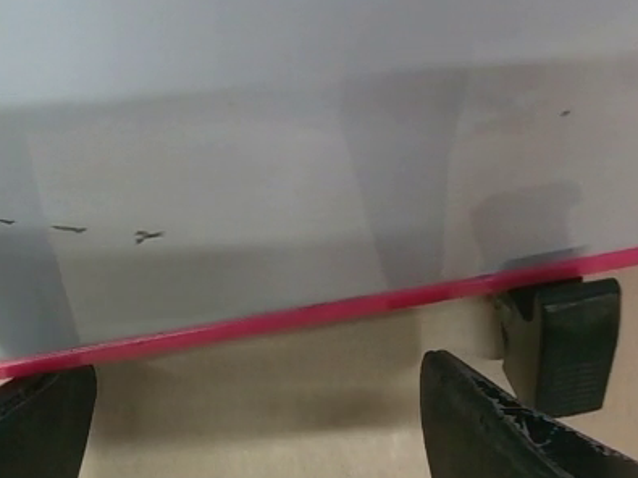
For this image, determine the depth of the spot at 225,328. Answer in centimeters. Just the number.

12.0

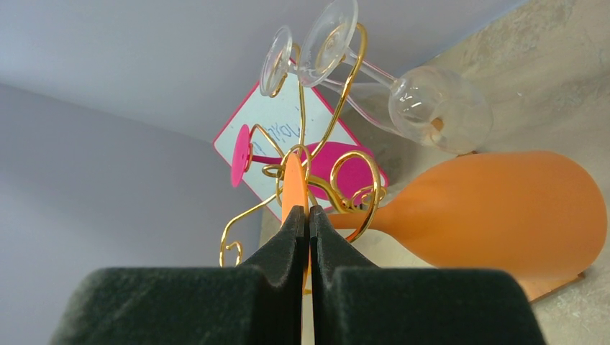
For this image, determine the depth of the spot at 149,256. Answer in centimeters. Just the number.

89.1

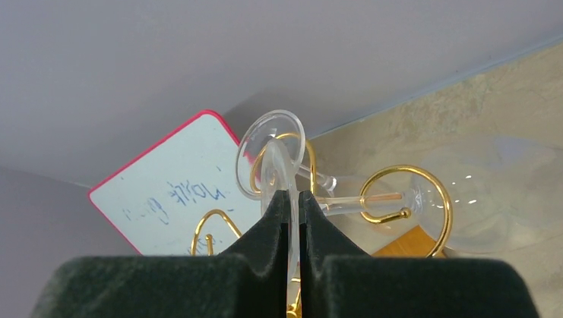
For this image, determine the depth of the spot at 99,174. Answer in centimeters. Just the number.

84.3

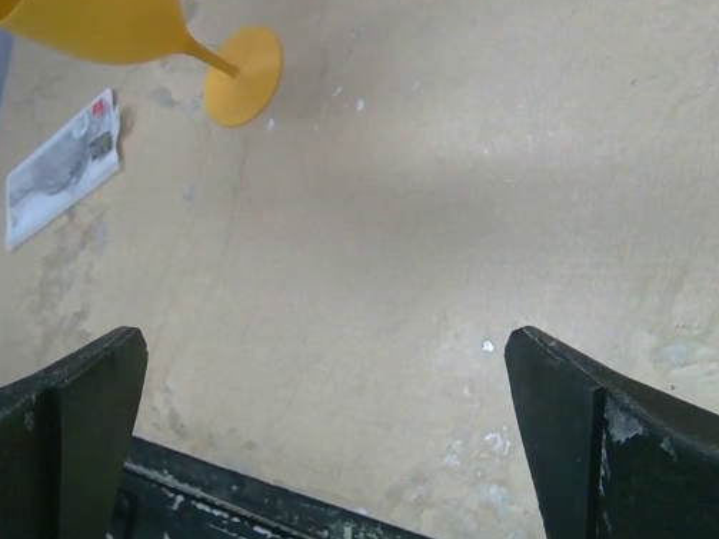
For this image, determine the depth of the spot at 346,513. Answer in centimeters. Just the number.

33.2

